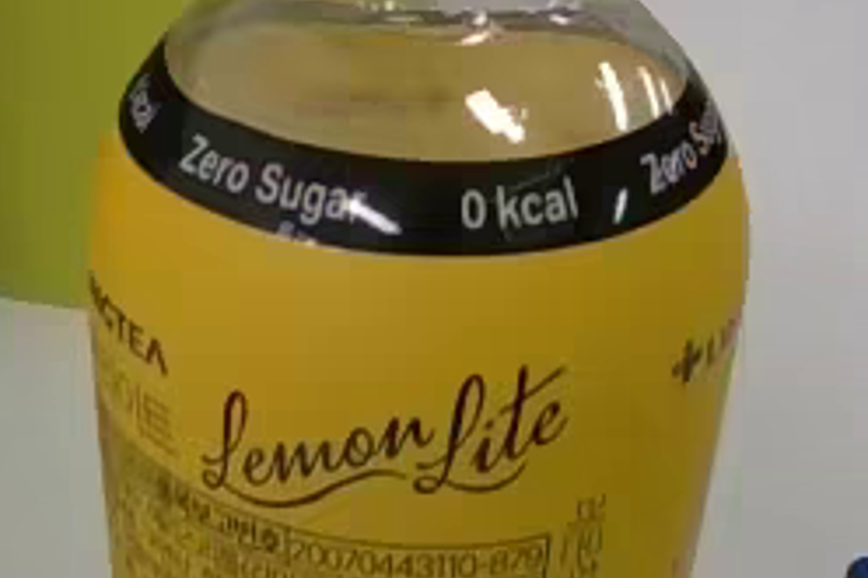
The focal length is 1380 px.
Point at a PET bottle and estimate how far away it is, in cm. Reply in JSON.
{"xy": [411, 499], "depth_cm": 11.0}
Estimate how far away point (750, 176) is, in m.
0.459
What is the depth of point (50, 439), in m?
0.338
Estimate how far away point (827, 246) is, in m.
0.421
